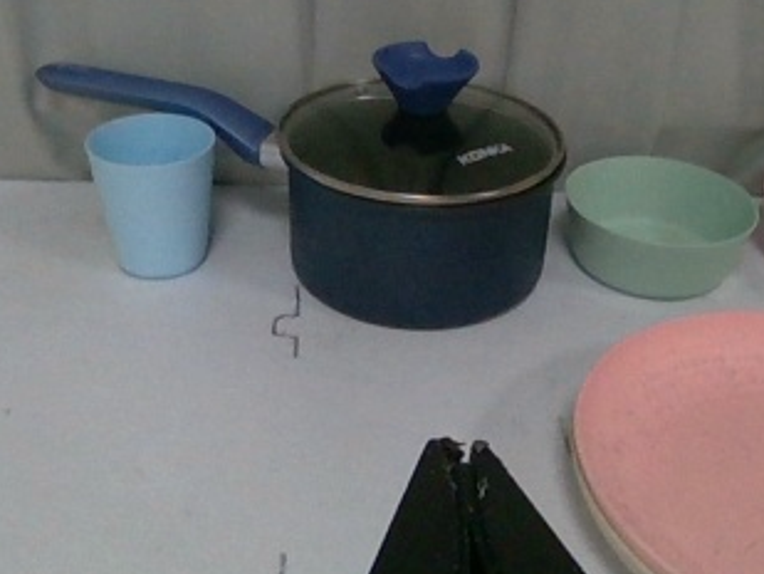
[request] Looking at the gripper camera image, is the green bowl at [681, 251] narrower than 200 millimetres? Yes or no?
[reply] Yes
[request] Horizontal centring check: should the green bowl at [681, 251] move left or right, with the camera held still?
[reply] left
